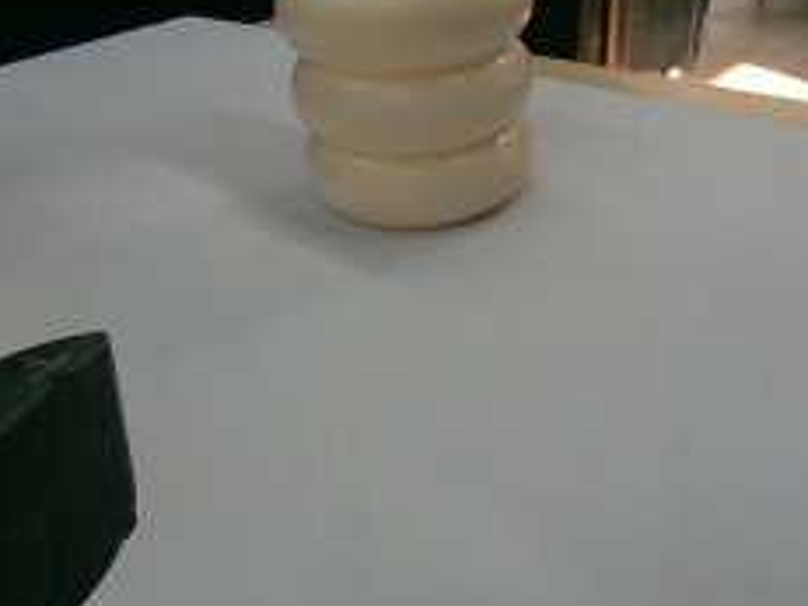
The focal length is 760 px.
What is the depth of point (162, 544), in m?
0.20
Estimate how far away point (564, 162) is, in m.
0.38
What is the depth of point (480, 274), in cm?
29.6
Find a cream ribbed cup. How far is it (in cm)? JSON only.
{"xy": [410, 75], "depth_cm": 28.7}
